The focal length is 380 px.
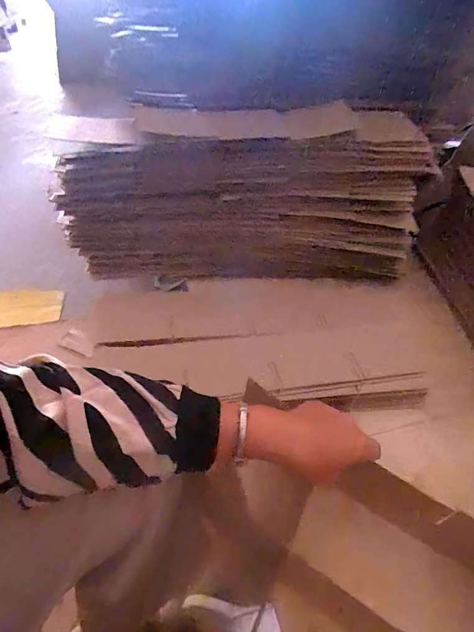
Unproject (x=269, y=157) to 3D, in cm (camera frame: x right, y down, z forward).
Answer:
(4.9, -24.4, 57.9)

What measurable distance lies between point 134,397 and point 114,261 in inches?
16.31

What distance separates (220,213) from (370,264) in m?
0.310

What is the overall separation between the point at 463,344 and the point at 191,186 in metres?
0.536

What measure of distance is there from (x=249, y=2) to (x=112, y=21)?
1.967 ft

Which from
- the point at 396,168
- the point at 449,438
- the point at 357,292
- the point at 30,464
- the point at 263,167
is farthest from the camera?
the point at 357,292

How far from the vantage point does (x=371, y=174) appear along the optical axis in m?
0.693

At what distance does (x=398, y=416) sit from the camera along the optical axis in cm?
55.4

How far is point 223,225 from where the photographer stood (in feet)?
2.264

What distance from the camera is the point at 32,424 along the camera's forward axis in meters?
0.290

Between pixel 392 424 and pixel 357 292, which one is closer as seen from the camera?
pixel 392 424

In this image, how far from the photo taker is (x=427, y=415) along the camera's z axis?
21.99 inches

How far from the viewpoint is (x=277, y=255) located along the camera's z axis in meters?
0.752

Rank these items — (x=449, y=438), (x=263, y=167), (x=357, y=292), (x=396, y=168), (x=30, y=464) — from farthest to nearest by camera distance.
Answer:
1. (x=357, y=292)
2. (x=396, y=168)
3. (x=263, y=167)
4. (x=449, y=438)
5. (x=30, y=464)

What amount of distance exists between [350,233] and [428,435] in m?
0.368

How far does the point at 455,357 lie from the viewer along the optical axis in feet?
2.088

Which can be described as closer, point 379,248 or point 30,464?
point 30,464

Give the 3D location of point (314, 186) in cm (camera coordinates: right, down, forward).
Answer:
(13.7, -22.9, 66.7)

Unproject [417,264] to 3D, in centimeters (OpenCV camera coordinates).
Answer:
(34.6, -10.0, 72.4)

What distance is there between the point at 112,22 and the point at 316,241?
572mm

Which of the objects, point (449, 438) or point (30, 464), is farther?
point (449, 438)

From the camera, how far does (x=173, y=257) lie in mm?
701

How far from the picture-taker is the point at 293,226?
0.699 meters
